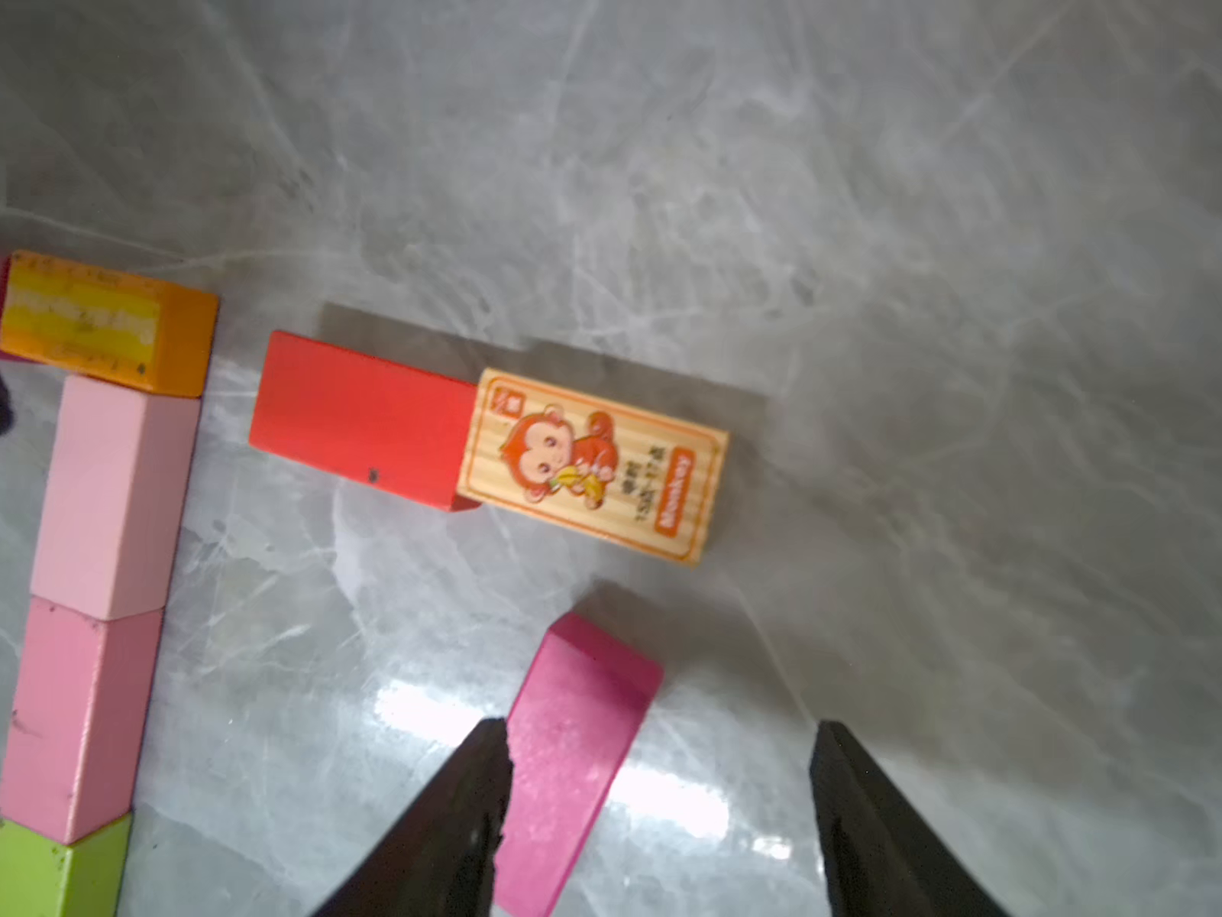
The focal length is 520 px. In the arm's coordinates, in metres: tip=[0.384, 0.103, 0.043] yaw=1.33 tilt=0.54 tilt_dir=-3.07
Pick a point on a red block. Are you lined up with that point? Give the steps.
Red block: at (368, 418)
Where the gripper would land: (687, 685)
Gap right in the image ≈ -0.078 m
Gap up in the image ≈ 0.060 m
Image right, in the arm's axes = (cos(yaw), sin(yaw)) = (cos(1.33), sin(1.33)) = (0.238, 0.971)
Image up, in the arm's axes = (-sin(yaw), cos(yaw)) = (-0.971, 0.238)
Move = gap right · image right + gap up · image up = -0.078 · (0.238, 0.971) + 0.060 · (-0.971, 0.238) = (-0.077, -0.061) m
Target = tip + move = (0.384, 0.103) + (-0.077, -0.061) = (0.307, 0.042) m
Length of the move = √((-0.077)² + (-0.061)²) = 0.098 m
Lined up (within 0.02 m)? 0.098 ≥ 0.02, so no
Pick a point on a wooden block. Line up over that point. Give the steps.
Wooden block: at (612, 469)
Where the gripper would land: (687, 685)
Gap right in the image ≈ -0.015 m
Gap up in the image ≈ 0.049 m
Image right, in the arm's axes = (cos(yaw), sin(yaw)) = (cos(1.33), sin(1.33)) = (0.238, 0.971)
Image up, in the arm's axes = (-sin(yaw), cos(yaw)) = (-0.971, 0.238)
Move = gap right · image right + gap up · image up = -0.015 · (0.238, 0.971) + 0.049 · (-0.971, 0.238) = (-0.051, -0.003) m
Target = tip + move = (0.384, 0.103) + (-0.051, -0.003) = (0.333, 0.100) m
Length of the move = √((-0.051)² + (-0.003)²) = 0.051 m
Already lined up (within 0.02 m)? 0.051 ≥ 0.02, so no
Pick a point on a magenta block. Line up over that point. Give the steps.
Magenta block: at (88, 660)
Where the gripper would land: (687, 685)
Gap right in the image ≈ -0.164 m
Gap up in the image ≈ -0.001 m
Image right, in the arm's axes = (cos(yaw), sin(yaw)) = (cos(1.33), sin(1.33)) = (0.238, 0.971)
Image up, in the arm's axes = (-sin(yaw), cos(yaw)) = (-0.971, 0.238)
Move = gap right · image right + gap up · image up = -0.164 · (0.238, 0.971) + (-0.001) · (-0.971, 0.238) = (-0.038, -0.159) m
Target = tip + move = (0.384, 0.103) + (-0.038, -0.159) = (0.346, -0.056) m
Length of the move = √((-0.038)² + (-0.159)²) = 0.163 m
Already lined up (within 0.02 m)? 0.163 ≥ 0.02, so no
